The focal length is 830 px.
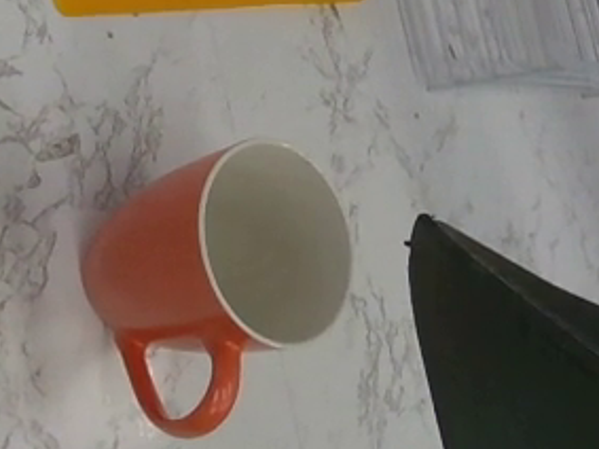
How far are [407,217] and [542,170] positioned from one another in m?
0.189

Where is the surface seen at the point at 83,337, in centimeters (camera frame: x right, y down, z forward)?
(-9.8, 5.1, 37.2)

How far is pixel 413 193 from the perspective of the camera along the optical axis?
0.568m

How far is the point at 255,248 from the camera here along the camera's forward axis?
0.378m

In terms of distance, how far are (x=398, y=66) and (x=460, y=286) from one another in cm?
47.7

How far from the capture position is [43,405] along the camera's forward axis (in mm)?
353

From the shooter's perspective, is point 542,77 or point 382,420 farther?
point 542,77

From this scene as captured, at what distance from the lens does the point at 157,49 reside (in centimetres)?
43.3

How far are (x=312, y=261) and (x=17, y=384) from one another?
5.31 inches

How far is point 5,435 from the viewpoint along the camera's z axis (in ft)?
1.108

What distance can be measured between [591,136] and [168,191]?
0.542 metres

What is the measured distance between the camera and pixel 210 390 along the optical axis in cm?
30.9

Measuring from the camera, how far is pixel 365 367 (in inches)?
19.74

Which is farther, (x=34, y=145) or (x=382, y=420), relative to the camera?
(x=382, y=420)

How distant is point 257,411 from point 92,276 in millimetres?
122

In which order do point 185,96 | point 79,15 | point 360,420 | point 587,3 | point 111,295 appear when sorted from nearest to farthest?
point 111,295
point 79,15
point 185,96
point 360,420
point 587,3

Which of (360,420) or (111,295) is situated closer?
(111,295)

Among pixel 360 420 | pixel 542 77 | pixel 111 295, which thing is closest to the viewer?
pixel 111 295

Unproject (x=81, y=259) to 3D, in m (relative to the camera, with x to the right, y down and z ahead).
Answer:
(-0.101, 0.016, 0.378)

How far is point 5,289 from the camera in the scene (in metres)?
0.348

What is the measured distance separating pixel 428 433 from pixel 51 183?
0.937 ft

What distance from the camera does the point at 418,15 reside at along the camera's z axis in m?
0.614

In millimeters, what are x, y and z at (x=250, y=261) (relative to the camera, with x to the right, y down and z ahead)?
(-23, 16, 380)
